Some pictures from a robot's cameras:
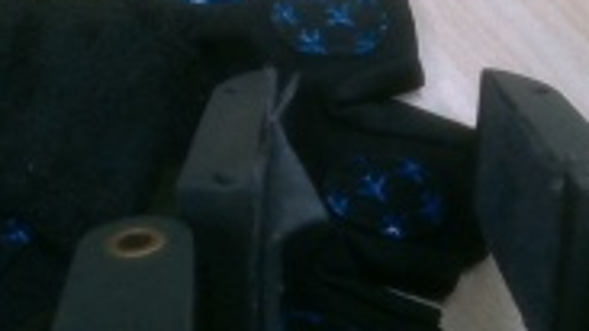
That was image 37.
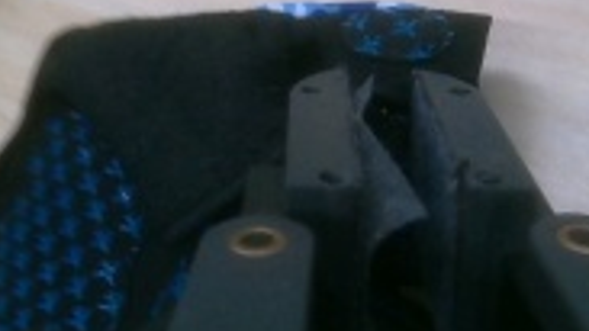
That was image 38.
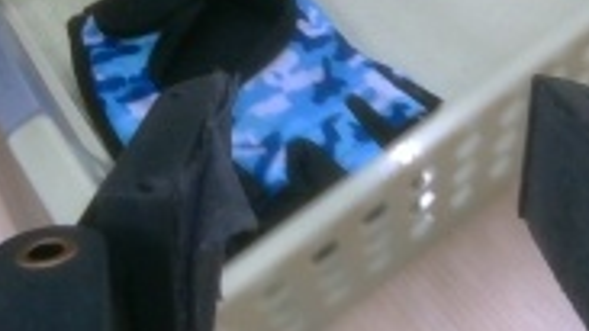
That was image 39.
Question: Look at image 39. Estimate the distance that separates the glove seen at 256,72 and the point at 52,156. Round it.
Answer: 8 centimeters

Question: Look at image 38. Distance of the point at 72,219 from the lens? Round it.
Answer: 13 centimeters

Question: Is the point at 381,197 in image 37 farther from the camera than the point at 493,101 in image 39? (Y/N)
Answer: N

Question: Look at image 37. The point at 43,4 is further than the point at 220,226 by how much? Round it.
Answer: 4 centimeters

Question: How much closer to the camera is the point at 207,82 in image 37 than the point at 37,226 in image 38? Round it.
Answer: 4 centimeters

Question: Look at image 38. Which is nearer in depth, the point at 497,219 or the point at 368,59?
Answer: the point at 497,219

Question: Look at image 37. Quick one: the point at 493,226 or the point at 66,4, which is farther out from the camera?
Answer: the point at 66,4

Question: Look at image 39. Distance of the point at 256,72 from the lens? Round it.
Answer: 22 centimeters

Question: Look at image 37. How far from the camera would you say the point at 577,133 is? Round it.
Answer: 8 centimeters

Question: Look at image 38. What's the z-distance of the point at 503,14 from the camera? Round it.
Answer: 13 centimeters

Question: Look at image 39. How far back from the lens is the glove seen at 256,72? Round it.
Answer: 22 centimeters

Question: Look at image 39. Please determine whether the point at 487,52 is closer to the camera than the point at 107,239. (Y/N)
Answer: N

